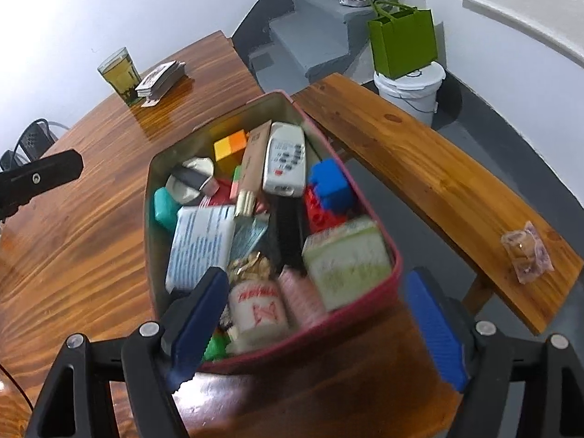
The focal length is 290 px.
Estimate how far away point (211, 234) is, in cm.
21.8
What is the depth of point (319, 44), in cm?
130.2
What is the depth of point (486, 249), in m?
0.499
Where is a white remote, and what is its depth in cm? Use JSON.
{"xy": [285, 170], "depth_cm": 25.5}
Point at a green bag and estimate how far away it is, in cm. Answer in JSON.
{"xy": [403, 36], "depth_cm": 96.8}
